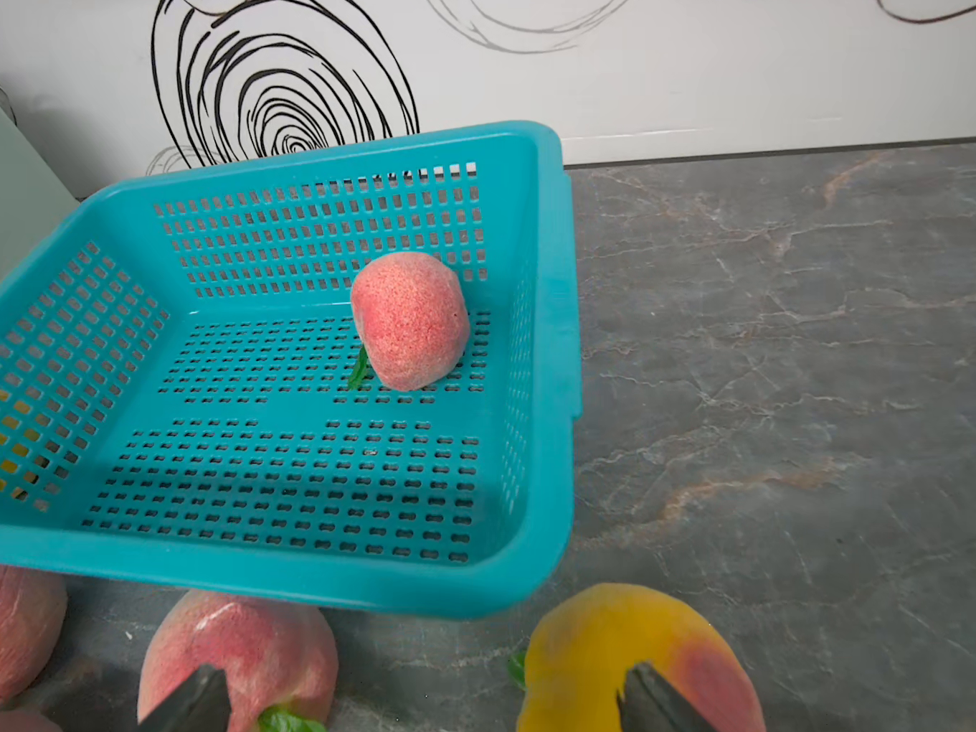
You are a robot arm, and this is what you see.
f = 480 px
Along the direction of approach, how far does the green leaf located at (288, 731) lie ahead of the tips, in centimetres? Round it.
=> about 4 cm
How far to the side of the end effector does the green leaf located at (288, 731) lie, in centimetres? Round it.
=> left: 5 cm
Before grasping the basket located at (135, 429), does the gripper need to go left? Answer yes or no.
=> yes
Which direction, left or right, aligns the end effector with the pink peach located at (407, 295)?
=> left
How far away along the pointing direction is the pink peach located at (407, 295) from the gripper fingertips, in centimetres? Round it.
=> about 19 cm
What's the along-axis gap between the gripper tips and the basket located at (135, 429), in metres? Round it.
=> about 0.23 m
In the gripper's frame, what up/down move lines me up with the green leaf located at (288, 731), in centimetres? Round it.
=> down: 11 cm
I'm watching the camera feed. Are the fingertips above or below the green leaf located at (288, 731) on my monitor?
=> above
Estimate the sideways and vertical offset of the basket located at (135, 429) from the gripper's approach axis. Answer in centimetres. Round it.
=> left: 21 cm, down: 11 cm
